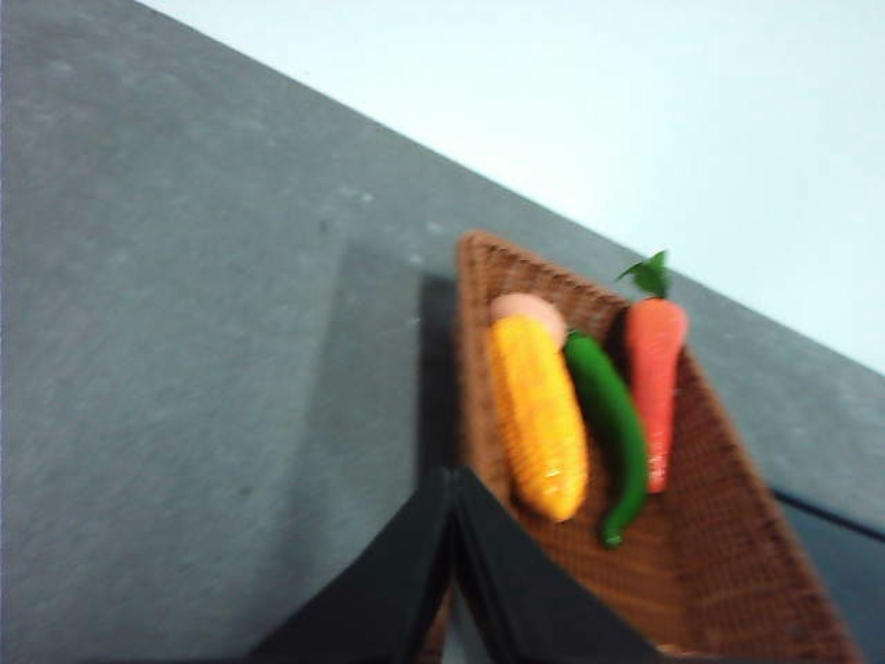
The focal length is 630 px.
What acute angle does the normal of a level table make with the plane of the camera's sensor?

About 30°

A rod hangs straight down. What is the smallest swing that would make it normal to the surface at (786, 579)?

About 62°

